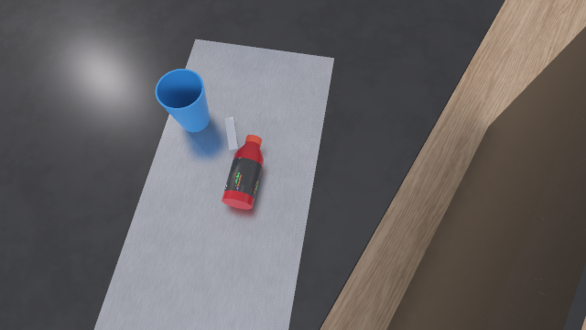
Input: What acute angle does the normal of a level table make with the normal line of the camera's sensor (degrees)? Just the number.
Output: 23
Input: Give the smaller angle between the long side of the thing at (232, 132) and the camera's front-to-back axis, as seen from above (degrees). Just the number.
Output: 9
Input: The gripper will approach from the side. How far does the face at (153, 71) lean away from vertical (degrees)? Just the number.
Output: 90
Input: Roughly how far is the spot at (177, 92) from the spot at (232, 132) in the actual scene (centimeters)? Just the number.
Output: 12.6
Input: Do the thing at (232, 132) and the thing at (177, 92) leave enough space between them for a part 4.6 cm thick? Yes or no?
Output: No
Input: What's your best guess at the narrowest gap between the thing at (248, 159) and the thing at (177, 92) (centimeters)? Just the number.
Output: 8.8
